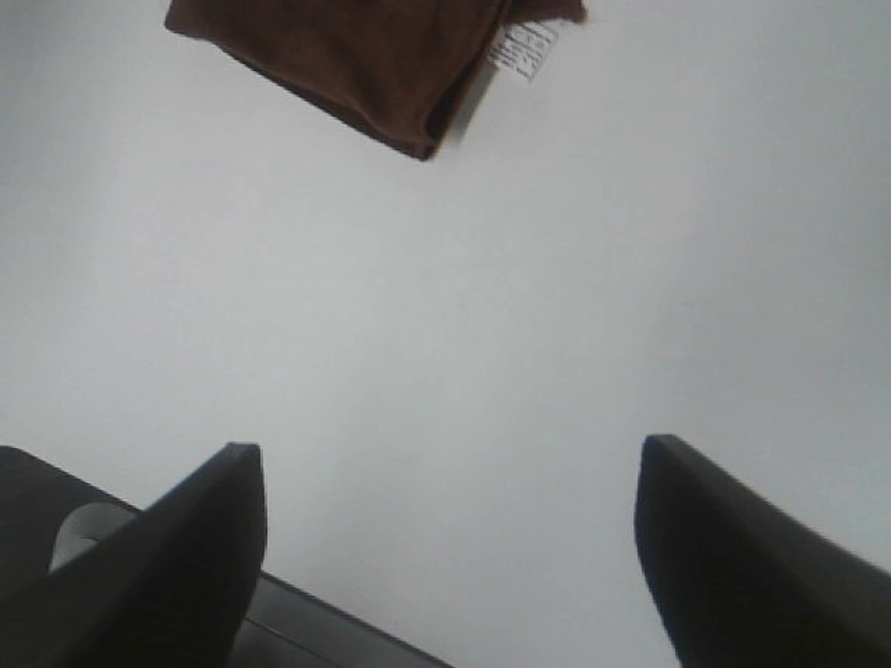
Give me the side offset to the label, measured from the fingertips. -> Right by 4.0cm
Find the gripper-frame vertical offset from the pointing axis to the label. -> Up by 7.0cm
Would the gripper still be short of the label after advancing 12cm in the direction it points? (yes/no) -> Yes
